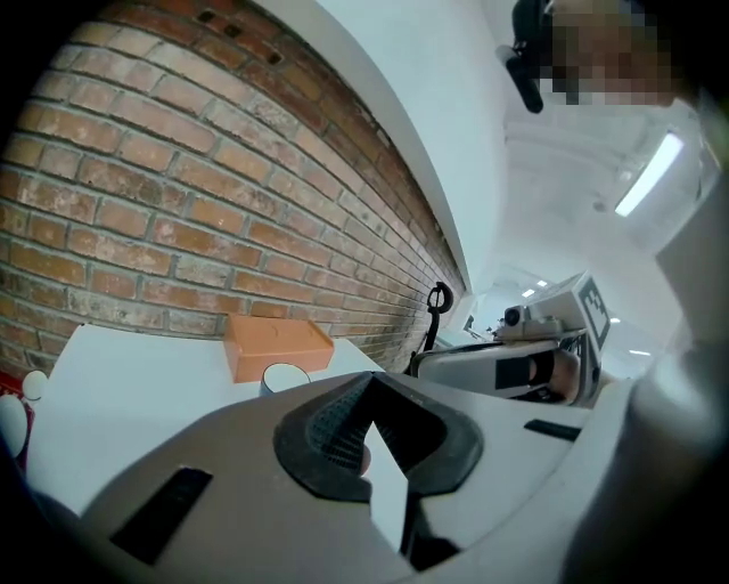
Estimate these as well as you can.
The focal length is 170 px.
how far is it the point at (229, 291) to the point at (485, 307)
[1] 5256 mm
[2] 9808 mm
[1]
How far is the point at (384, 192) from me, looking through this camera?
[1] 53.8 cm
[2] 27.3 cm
[1]
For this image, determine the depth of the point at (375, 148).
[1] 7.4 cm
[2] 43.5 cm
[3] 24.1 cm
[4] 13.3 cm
[2]
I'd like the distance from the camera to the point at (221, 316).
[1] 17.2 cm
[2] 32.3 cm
[2]
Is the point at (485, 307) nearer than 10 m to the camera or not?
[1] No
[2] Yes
[2]
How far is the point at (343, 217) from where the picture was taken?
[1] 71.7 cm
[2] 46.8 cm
[2]
